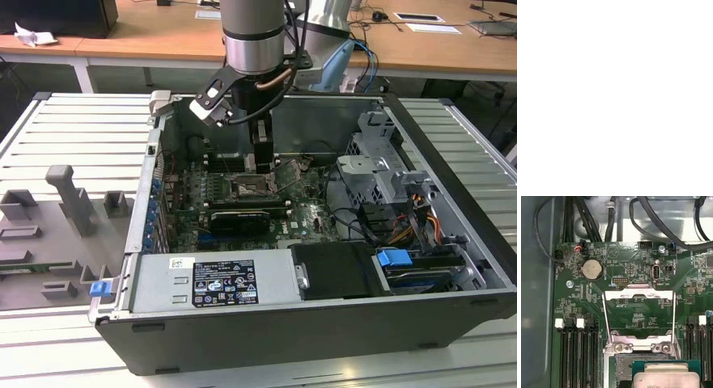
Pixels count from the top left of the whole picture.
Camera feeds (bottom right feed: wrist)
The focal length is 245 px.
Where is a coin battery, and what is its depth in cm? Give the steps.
Position in the image: (591, 268)
Opposite edges: (584, 261), (600, 277)
Span in the image = √((600 - 584)² + (277 - 261)²) = 23 px
Actual span ≈ 2.4 cm
Depth = focal length × actual span / span in the image = 245 × 2.4 / 23 = 25.6 cm
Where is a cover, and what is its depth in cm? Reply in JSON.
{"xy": [639, 293], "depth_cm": 24.6}
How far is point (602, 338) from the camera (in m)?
0.242
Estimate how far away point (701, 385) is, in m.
0.149
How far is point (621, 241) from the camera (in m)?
0.268
